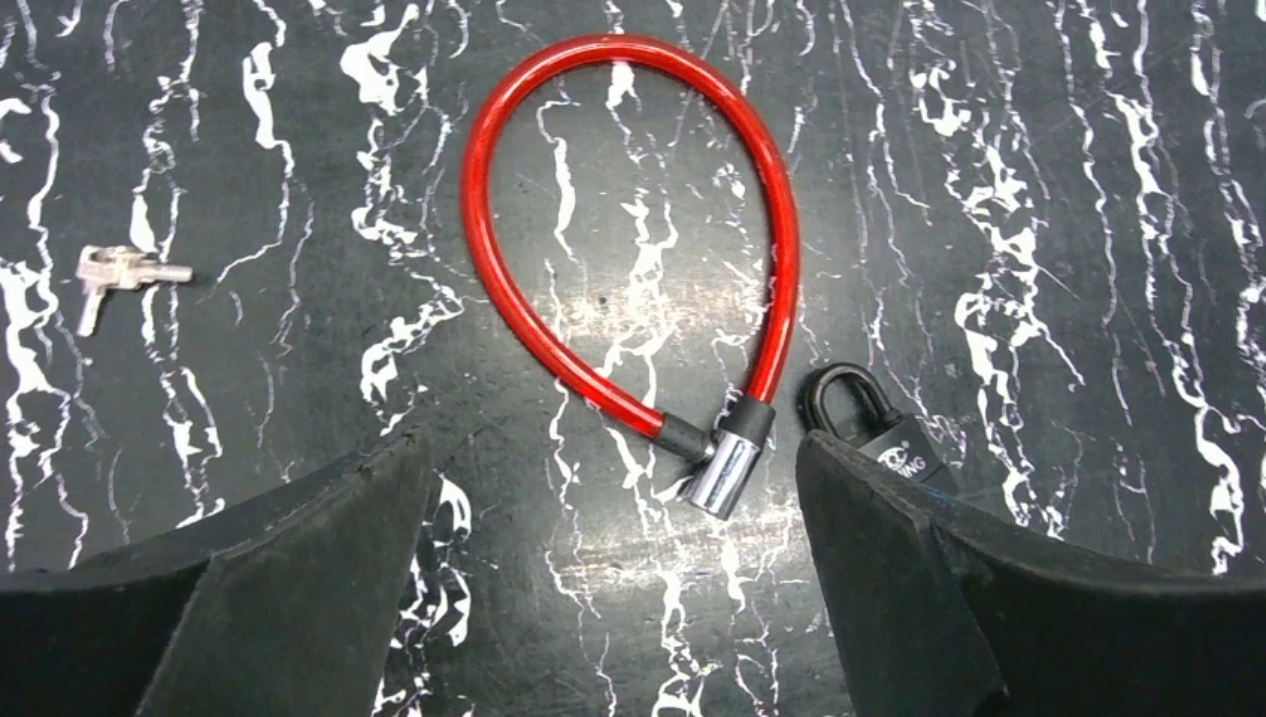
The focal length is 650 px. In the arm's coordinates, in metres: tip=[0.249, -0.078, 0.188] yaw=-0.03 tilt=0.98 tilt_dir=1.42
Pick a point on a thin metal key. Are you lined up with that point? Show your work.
Thin metal key: pixel (117, 268)
Spot straight below the gripper: (555, 431)
Gap right in the picture ≈ -0.199 m
Gap up in the picture ≈ 0.073 m
Picture right, in the arm's axes = (cos(yaw), sin(yaw)) = (cos(-0.03), sin(-0.03)) = (1.000, -0.030)
Picture up, in the arm's axes = (-sin(yaw), cos(yaw)) = (0.030, 1.000)
Move = gap right × picture right + gap up × picture up = -0.199 × (1.000, -0.030) + 0.073 × (0.030, 1.000) = (-0.197, 0.079) m
New position = tip + move = (0.249, -0.078) + (-0.197, 0.079) = (0.052, 0.001) m
Distance to move = √((-0.197)² + 0.079²) = 0.212 m
Lined up (within 0.02 m)? 0.212 ≥ 0.02, so no
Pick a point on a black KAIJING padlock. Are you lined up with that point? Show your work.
Black KAIJING padlock: pixel (890, 439)
Spot straight below the gripper: (555, 431)
Gap right in the picture ≈ 0.165 m
Gap up in the picture ≈ -0.005 m
Picture right, in the arm's axes = (cos(yaw), sin(yaw)) = (cos(-0.03), sin(-0.03)) = (1.000, -0.030)
Picture up, in the arm's axes = (-sin(yaw), cos(yaw)) = (0.030, 1.000)
Move = gap right × picture right + gap up × picture up = 0.165 × (1.000, -0.030) + (-0.005) × (0.030, 1.000) = (0.165, -0.010) m
New position = tip + move = (0.249, -0.078) + (0.165, -0.010) = (0.414, -0.088) m
Distance to move = √(0.165² + (-0.010)²) = 0.165 m
Lined up (within 0.02 m)? 0.165 ≥ 0.02, so no
